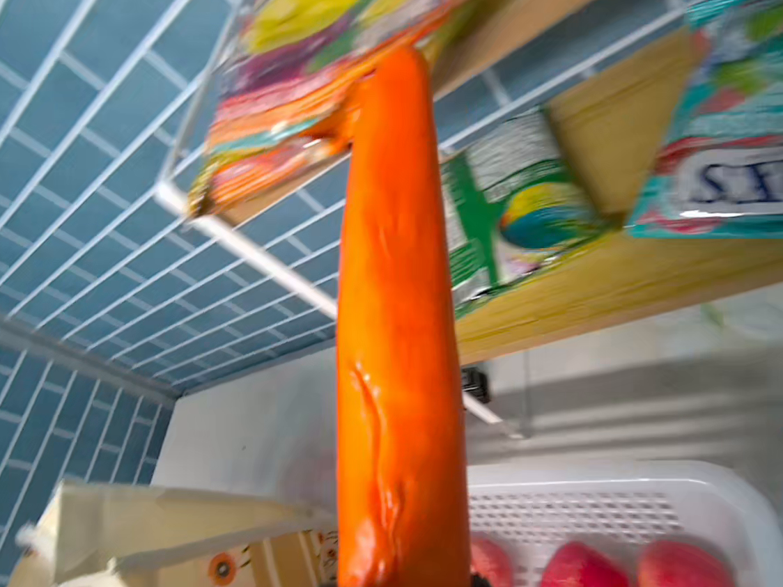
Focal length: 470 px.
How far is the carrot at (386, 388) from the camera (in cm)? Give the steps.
True size ≈ 2.1 cm
Edge pixels: (337, 388), (459, 388)
Apparent size = 459 - 337 = 122 px
Distance from the camera = focal length * true size / apparent size = 470 * 2.1 / 122 = 8.1 cm
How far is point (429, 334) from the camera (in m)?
0.08
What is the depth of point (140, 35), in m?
0.37
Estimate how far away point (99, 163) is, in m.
0.49
